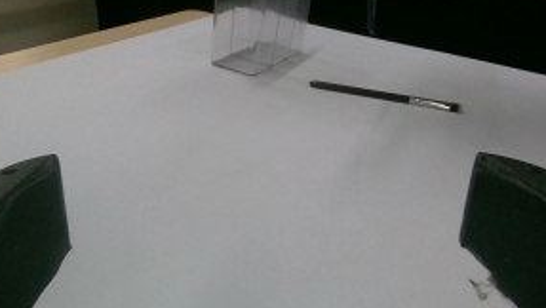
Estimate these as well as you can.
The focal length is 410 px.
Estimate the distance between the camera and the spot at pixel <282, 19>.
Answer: The camera is separated from the spot at pixel <282, 19> by 18.0 inches.
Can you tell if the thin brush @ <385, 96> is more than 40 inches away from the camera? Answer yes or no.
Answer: no
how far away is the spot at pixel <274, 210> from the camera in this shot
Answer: From the viewpoint of this photo, the spot at pixel <274, 210> is 10.2 inches away.
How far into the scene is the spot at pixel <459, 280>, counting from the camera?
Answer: From where the picture was taken, the spot at pixel <459, 280> is about 9.2 inches away.
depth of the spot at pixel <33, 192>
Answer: In camera coordinates, the spot at pixel <33, 192> has a depth of 2.8 inches.
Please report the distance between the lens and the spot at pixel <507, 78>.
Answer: Seen from the camera, the spot at pixel <507, 78> lies at a depth of 21.4 inches.
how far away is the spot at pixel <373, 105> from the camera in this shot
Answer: The estimated depth of the spot at pixel <373, 105> from the camera is 16.7 inches.
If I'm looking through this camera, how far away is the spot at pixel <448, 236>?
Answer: The z-distance from the camera to the spot at pixel <448, 236> is 10.4 inches.
